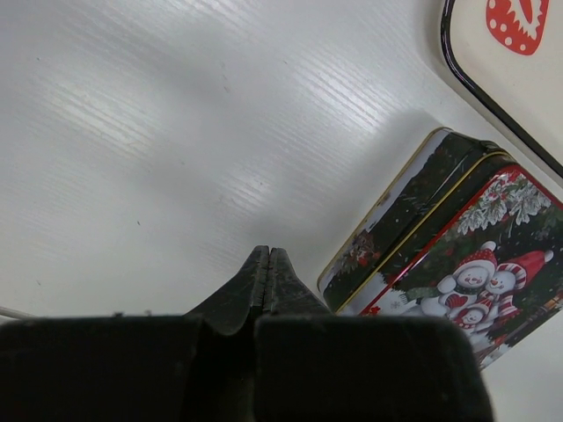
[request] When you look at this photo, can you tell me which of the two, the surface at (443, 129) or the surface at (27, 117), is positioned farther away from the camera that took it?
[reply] the surface at (443, 129)
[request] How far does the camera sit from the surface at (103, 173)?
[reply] 8.6 inches
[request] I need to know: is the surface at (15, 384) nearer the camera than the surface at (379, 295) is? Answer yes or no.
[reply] yes
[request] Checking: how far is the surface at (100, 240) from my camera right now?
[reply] 9.4 inches
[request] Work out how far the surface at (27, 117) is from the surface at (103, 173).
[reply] 1.9 inches
